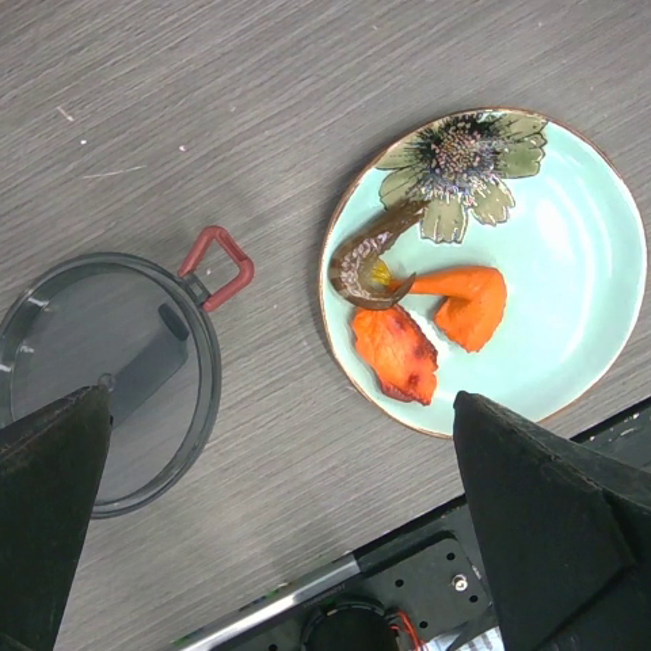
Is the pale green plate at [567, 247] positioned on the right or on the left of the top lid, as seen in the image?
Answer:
Right
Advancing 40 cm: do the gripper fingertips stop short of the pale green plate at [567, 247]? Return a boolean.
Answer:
False
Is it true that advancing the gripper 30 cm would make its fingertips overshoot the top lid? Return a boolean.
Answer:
True
